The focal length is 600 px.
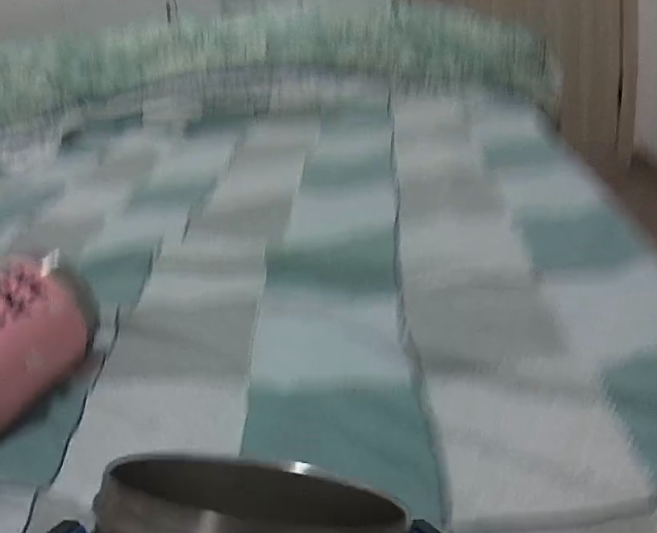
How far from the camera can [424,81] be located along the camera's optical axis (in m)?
0.911

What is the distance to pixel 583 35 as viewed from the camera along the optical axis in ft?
6.433

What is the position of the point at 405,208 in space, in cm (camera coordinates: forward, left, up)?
(52.9, -6.9, 5.2)

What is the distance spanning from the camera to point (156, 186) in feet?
2.225

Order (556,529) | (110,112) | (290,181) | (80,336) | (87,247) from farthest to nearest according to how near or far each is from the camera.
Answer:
(110,112) > (290,181) > (87,247) > (80,336) > (556,529)

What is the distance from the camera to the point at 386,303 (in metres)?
0.400

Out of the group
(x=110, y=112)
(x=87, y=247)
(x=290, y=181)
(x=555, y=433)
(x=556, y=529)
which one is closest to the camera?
(x=556, y=529)

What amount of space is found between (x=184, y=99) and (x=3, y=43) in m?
1.649

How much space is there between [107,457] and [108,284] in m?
0.203

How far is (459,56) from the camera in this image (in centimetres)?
94.2

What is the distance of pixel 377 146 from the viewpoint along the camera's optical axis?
702 mm

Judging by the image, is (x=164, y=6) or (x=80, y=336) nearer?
(x=80, y=336)

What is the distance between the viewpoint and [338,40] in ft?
3.049

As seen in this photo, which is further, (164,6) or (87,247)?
(164,6)

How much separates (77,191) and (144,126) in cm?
23.1

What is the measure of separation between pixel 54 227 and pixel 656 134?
6.935 feet

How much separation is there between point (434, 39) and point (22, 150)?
2.302 ft

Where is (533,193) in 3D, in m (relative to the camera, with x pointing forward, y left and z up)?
(0.536, -0.191, 0.073)

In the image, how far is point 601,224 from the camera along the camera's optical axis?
0.468 meters

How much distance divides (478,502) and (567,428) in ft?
0.213

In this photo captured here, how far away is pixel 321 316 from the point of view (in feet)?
1.300

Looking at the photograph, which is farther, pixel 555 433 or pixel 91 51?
pixel 91 51

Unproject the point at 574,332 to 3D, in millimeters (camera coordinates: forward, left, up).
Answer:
(341, -150, -34)
